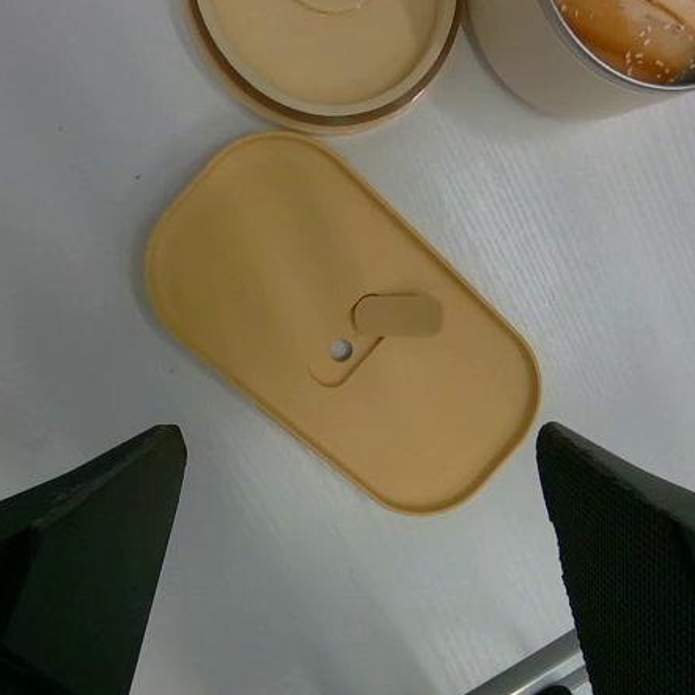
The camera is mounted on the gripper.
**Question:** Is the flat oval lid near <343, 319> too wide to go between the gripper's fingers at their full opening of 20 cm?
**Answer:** No.

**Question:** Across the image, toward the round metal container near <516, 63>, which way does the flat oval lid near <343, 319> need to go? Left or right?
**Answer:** Right.

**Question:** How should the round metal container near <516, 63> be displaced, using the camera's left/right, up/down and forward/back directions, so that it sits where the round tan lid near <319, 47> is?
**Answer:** 8.0 cm to the left / 0.5 cm up / 0.1 cm back.

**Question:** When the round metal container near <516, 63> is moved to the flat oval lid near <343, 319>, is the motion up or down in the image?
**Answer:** Down.

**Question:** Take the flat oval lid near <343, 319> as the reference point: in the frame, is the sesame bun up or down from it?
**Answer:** Up.

